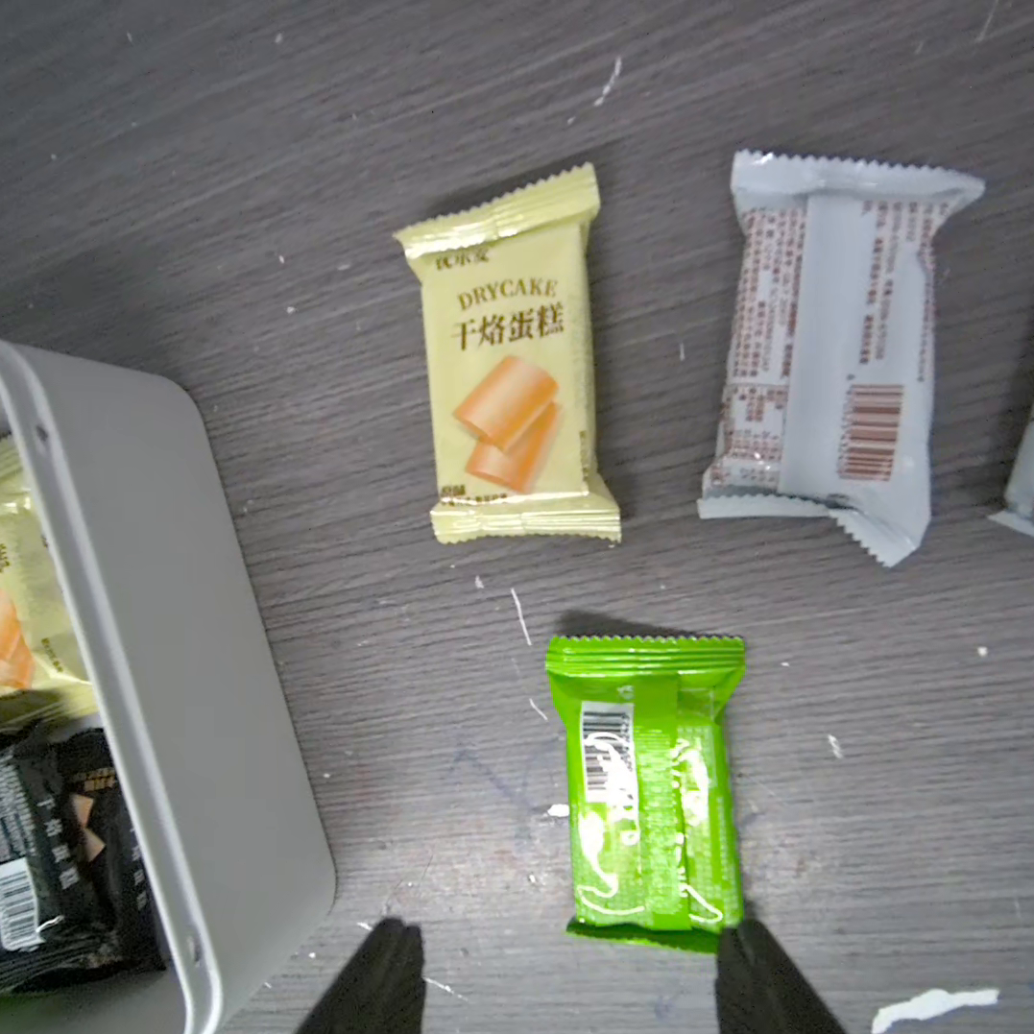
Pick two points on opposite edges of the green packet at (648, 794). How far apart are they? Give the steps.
True size: about 4.4 cm
Endpoints: (569, 794), (731, 794)
Size in pixels = 731 - 569 = 162 px
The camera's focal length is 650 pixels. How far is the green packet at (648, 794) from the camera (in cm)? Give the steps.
Distance from the camera = focal length * true size / size in pixels = 650 * 4.4 / 162 = 17.7 cm
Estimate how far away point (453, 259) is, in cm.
17.2
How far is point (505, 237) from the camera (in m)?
0.168
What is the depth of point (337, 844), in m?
0.218
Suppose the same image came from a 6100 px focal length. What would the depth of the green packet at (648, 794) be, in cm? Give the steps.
Distance from the camera = focal length * true size / size in pixels = 6100 * 4.4 / 162 = 165.7 cm
